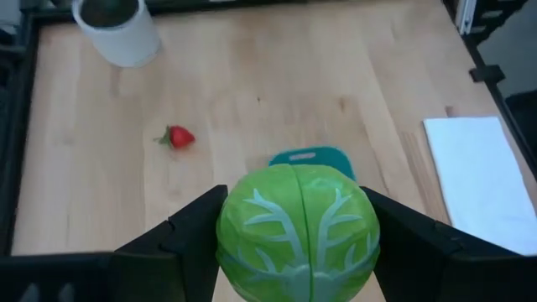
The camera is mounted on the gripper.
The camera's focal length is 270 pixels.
Prompt: After mirroring the image top-to-bottom, on which side of the gripper, right or left, would the strawberry at pixel (178, 137) sit?
Response: left

Prompt: If the strawberry at pixel (178, 137) tows the green ball behind it, which way is the pair heading in the image, left or right?
Response: left

Prompt: Viewed upside down, would the strawberry at pixel (178, 137) look higher in the photo than the green ball?
Response: no

Prompt: To stretch a string straight from the camera to one object, which needs the longer string, the strawberry at pixel (178, 137) or the green ball?
Response: the strawberry

